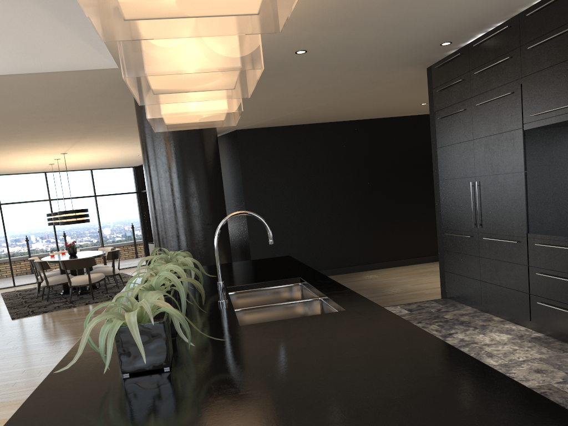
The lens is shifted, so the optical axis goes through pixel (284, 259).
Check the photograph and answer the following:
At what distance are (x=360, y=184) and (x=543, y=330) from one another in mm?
5336

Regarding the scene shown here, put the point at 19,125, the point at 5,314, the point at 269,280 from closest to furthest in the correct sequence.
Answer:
the point at 269,280 → the point at 19,125 → the point at 5,314

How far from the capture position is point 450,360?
128 centimetres

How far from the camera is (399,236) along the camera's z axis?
9.10 m

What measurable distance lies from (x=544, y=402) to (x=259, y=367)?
712mm

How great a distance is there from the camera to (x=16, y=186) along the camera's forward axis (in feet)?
39.3

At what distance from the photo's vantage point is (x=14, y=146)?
25.2ft

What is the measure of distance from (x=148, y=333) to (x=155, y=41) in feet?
3.73

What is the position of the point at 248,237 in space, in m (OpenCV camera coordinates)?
(-0.63, -0.39, 8.63)

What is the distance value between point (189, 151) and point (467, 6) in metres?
2.59

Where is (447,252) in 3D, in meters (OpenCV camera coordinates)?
(1.77, -0.08, 5.29)

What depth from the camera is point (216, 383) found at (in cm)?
129

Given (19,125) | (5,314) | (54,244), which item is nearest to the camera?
(19,125)

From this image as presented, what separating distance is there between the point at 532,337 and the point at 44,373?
4587 millimetres

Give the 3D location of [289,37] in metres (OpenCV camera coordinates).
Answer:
(0.04, -1.72, 3.78)

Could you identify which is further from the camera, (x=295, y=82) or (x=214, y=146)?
(x=295, y=82)

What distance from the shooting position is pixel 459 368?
122cm

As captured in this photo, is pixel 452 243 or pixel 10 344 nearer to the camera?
pixel 452 243

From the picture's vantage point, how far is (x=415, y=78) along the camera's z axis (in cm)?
576

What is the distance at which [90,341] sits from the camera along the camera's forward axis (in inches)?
56.7

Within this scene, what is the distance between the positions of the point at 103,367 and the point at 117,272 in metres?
8.92

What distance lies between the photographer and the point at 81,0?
1.18 m

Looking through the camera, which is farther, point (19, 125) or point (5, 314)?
point (5, 314)
